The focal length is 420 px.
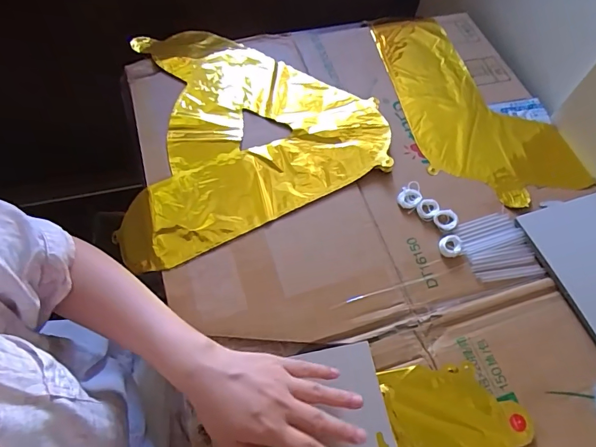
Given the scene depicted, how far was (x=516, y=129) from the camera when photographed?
0.621 meters

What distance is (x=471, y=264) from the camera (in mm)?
487

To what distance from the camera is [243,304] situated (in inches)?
17.54

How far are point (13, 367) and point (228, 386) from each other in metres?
0.156

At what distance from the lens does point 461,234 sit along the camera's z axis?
50.1cm

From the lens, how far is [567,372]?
0.437 meters

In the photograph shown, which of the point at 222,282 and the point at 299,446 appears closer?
the point at 299,446

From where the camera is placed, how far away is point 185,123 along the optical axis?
0.566 meters

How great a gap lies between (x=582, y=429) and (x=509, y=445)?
8.2cm

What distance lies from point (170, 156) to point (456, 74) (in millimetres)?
453

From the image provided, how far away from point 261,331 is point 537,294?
1.038 ft

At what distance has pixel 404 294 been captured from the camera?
0.463 metres

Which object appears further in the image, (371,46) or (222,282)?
(371,46)

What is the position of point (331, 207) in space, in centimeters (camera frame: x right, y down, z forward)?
(4.1, -2.0, 51.0)

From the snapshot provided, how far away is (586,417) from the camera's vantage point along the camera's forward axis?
414 mm

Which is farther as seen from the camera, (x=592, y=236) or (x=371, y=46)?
(x=371, y=46)

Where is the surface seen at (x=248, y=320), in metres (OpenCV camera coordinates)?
(-0.052, 0.101, 0.437)

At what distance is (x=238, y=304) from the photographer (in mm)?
445

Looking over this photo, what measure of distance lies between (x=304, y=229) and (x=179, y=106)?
25.5cm

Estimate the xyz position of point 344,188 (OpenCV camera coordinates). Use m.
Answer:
(0.058, -0.044, 0.523)

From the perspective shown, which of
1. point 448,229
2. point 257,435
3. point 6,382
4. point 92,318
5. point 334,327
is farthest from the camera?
point 448,229

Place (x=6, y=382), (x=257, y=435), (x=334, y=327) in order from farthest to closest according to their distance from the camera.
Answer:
(x=334, y=327) > (x=257, y=435) > (x=6, y=382)

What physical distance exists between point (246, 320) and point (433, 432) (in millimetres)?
210
